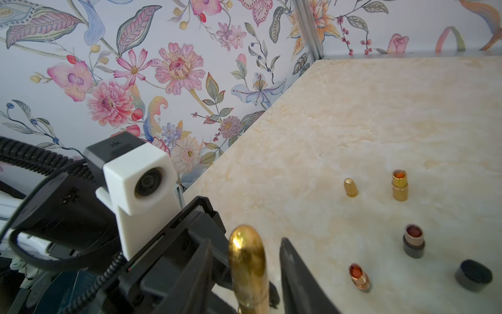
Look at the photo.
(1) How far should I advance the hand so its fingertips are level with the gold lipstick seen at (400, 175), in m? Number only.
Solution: 0.148
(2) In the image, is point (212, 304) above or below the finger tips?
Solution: below
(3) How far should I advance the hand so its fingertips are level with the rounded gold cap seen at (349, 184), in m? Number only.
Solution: 0.186
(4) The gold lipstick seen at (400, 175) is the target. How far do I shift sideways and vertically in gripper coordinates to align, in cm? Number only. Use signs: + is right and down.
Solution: (21.9, 5.4)
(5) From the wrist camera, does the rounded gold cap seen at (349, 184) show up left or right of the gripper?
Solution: right
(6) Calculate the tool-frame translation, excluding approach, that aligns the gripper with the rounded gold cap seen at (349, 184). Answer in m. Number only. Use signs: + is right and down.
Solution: (0.178, 0.097)
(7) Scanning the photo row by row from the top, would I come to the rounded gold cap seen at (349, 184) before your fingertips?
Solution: yes
